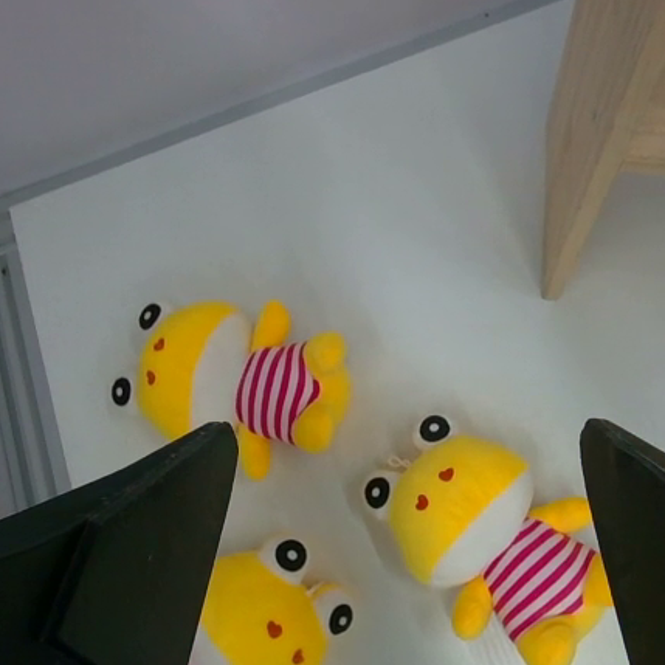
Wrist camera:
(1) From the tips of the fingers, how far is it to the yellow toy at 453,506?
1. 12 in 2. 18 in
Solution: 1. 12 in
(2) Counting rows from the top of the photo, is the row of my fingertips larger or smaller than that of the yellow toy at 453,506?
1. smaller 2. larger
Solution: 1. smaller
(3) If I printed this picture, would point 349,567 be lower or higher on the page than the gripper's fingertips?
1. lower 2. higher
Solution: 1. lower
